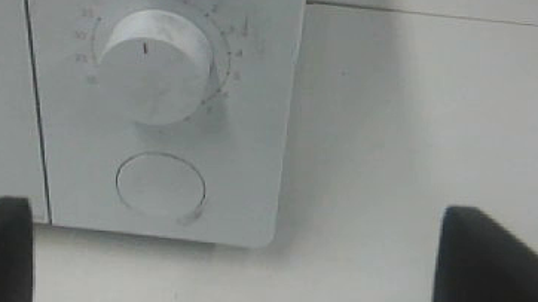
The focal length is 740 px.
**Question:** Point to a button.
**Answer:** (161,188)

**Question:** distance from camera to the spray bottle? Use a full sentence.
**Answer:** I don't see the spray bottle anywhere in the frame.

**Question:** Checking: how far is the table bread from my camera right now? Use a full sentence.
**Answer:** I can't see the table bread here.

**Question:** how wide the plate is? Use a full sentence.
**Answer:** I can't see the plate here.

